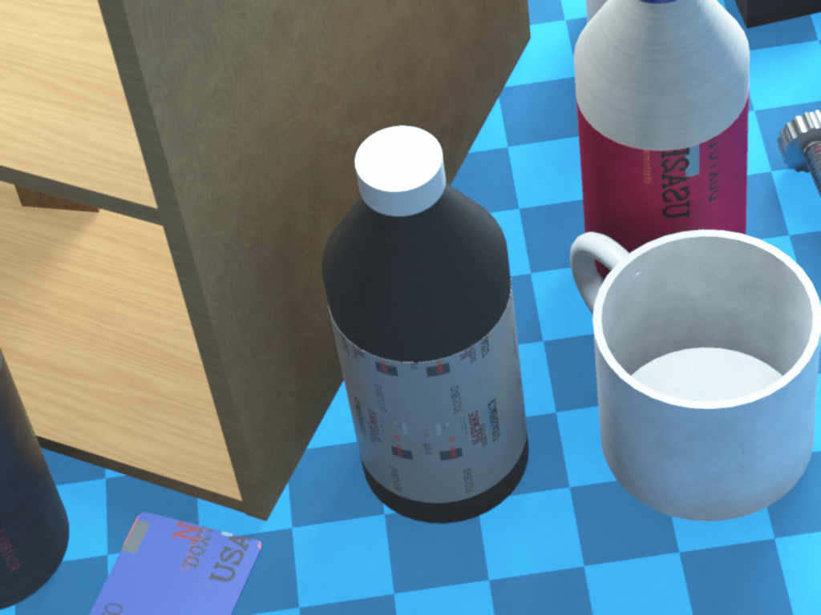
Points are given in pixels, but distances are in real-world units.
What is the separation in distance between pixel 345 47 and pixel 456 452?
6.24 inches

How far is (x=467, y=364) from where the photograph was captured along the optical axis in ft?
2.694

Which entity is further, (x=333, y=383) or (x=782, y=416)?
(x=333, y=383)

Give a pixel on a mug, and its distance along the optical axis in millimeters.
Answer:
(705, 349), 931 millimeters

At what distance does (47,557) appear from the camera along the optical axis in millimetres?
886

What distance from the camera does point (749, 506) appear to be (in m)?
0.879

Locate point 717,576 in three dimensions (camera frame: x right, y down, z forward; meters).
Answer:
(0.117, 0.103, 0.868)

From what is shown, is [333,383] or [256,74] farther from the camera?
[333,383]

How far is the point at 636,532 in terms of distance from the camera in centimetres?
88.4

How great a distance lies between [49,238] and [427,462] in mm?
232

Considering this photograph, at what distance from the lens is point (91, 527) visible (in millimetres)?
912

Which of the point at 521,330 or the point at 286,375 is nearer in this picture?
the point at 286,375

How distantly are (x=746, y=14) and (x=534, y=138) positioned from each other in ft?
0.382

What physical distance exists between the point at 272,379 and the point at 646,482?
0.492 ft

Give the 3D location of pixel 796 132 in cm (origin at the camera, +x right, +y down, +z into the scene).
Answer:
(16.5, -7.5, 97.1)

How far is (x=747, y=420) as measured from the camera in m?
0.834

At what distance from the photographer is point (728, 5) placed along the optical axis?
1058 mm

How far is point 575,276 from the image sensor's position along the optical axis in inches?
36.21
